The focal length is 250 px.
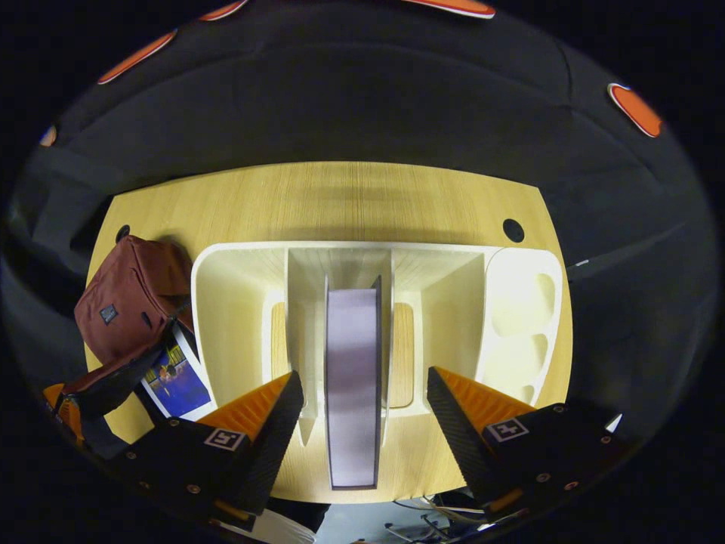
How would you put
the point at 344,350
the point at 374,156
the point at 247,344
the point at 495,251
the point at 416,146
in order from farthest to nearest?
the point at 374,156, the point at 416,146, the point at 247,344, the point at 495,251, the point at 344,350

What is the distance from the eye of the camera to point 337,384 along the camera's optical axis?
11.2 cm

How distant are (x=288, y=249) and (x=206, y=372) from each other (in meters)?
0.149

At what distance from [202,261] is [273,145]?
0.255 metres

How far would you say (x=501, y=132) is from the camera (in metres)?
0.247

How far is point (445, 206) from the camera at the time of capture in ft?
1.365

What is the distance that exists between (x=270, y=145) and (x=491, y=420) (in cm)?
42.7

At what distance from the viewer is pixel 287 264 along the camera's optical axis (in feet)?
0.593

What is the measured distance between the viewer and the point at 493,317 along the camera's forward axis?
193mm

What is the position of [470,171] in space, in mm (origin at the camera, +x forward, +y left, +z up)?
(423, -222, 233)

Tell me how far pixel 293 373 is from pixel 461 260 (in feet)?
0.575

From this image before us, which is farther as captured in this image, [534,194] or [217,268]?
[534,194]

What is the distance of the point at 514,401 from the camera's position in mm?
85

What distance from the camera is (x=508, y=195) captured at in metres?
0.436

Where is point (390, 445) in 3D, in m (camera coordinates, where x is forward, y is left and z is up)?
(0.289, -0.048, -0.308)

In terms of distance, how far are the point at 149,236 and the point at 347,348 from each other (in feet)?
1.672

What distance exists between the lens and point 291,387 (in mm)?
128

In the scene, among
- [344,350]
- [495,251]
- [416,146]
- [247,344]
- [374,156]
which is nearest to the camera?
[344,350]

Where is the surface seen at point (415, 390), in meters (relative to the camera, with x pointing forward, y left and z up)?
(0.321, -0.082, -0.201)

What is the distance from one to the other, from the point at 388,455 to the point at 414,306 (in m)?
0.286

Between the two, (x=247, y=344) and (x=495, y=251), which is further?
(x=247, y=344)

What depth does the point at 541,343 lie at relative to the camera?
0.192 metres
